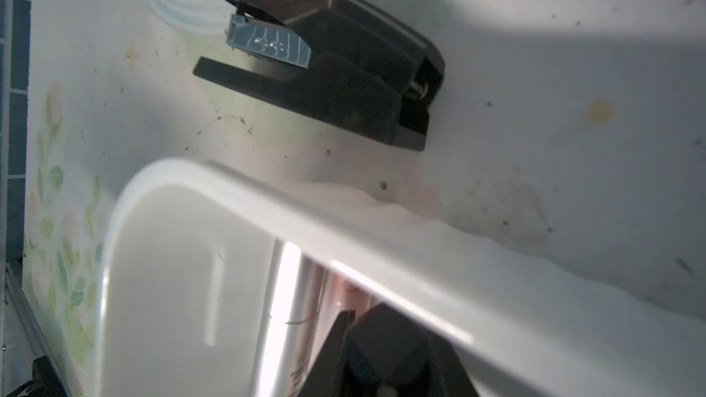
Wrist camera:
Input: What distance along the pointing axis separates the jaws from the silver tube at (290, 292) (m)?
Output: 0.011 m
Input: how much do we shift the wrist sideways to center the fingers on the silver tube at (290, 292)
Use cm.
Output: 3.5 cm to the left
